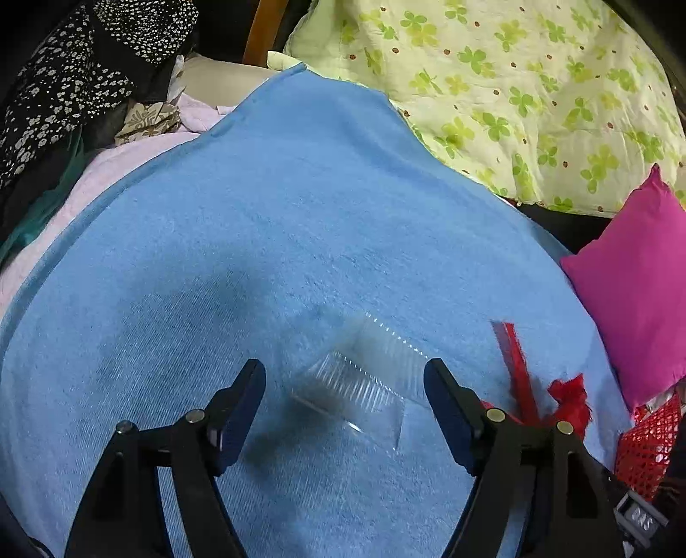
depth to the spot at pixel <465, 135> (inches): 22.1
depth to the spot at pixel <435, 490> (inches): 4.8
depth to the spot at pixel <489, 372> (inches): 7.4
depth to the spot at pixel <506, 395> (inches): 7.0
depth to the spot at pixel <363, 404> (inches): 5.8
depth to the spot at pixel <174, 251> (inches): 6.5
